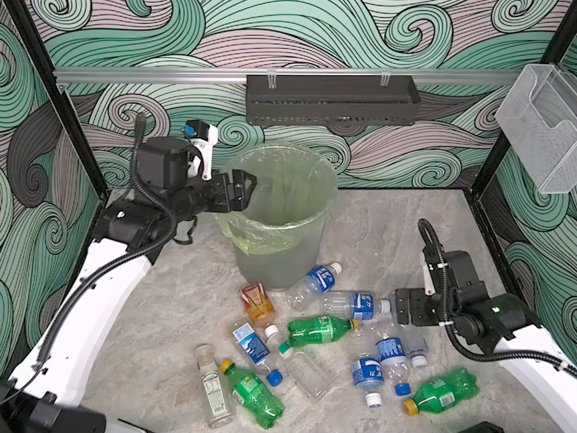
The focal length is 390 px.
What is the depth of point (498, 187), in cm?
116.8
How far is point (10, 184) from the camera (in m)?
0.85
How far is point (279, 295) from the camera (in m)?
0.99
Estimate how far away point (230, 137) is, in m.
1.14
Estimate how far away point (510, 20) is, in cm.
87.5
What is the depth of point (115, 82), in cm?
100.5
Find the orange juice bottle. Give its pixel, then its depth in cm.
(253, 295), 93.4 cm
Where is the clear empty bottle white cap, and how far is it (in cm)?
(306, 377), 86.5 cm
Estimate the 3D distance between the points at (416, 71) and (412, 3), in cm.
15.9
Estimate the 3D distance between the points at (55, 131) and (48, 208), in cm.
20.5
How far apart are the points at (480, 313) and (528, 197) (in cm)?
66.9
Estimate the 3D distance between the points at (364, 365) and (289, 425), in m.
0.20
